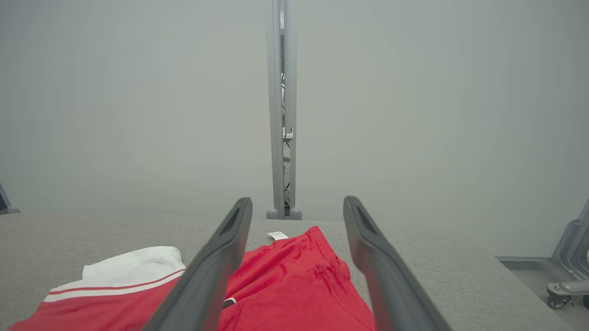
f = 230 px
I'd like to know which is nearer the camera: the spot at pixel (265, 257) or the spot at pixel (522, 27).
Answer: the spot at pixel (265, 257)
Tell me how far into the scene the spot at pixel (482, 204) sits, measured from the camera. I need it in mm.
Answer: 709 millimeters
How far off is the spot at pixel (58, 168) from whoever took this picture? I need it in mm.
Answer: 707 millimeters
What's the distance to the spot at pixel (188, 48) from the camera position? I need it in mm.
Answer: 593 millimeters
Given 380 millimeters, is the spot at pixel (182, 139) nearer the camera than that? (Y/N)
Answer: N
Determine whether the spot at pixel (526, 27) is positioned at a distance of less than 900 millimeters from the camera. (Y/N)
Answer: Y
